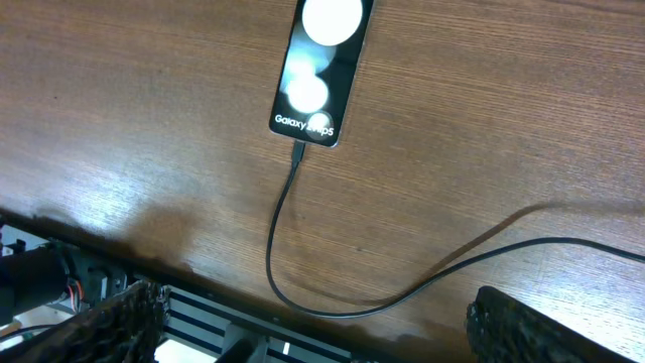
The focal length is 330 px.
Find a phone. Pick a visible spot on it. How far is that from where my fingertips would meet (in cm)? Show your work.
Where the fingertips would meet: at (318, 300), depth ~ 9.5 cm
Phone: at (330, 20), depth ~ 29.6 cm
Forward = object depth - fingertip depth = 29.6 - 9.5 = 20.1 cm
Right of the fingertips ~ 1.0 cm
Down from the fingertips ~ -18.0 cm
Distance = sqrt(forward**2 + right**2 + down**2) = sqrt(20.1**2 + 1.0**2 + (-18.0)**2) = 27.0 cm
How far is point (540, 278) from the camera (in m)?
0.27
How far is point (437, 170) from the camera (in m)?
0.28
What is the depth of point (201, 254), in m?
0.35
